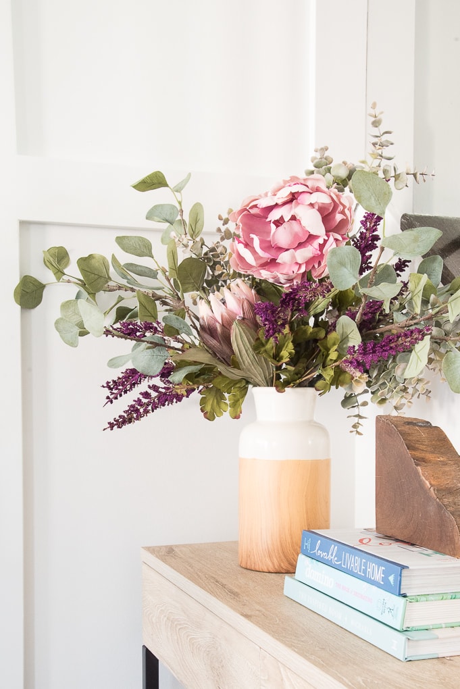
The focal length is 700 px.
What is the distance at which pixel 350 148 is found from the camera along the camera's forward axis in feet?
3.97

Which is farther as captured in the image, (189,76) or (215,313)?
(189,76)

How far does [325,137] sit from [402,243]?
0.55 m

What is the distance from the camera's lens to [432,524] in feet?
2.26

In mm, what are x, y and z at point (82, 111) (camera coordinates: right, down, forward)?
(-233, -367, 1097)

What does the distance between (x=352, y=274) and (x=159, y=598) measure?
20.9 inches

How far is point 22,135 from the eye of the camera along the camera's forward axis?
1.06 meters

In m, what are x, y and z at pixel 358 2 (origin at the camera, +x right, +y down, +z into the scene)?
(0.22, -0.60, 1.22)

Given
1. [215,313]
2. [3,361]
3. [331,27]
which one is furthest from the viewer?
[331,27]

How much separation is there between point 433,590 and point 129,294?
651mm

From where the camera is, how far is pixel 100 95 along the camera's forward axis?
3.63 ft

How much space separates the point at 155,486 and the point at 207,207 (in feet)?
1.51

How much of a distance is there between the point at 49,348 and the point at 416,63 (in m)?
0.70

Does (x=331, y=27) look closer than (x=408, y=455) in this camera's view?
No

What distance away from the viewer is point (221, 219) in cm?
101

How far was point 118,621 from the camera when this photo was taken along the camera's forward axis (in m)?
1.09

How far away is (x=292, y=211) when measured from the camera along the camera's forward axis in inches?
30.9

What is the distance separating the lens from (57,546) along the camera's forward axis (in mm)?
1061

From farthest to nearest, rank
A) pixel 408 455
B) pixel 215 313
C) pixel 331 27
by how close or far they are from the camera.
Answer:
pixel 331 27 → pixel 215 313 → pixel 408 455

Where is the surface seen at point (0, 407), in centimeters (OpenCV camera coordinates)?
(-33, 9, 102)

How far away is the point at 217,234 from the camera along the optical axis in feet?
3.83

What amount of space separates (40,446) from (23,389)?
3.5 inches

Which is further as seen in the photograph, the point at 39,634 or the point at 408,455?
the point at 39,634
